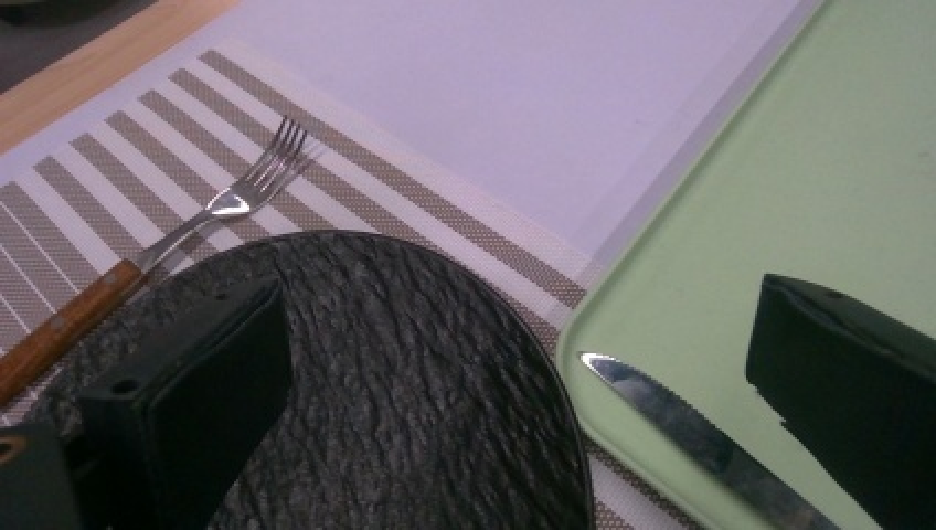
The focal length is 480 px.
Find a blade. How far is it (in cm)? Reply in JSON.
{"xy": [696, 436], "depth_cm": 17.6}
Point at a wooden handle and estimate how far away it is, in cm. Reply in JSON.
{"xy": [54, 336], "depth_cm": 20.6}
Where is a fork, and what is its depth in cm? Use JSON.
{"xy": [288, 155], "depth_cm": 26.2}
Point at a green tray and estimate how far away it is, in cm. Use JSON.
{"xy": [804, 202], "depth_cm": 22.2}
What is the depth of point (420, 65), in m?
0.291
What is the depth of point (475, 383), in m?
0.180
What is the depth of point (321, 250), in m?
0.206
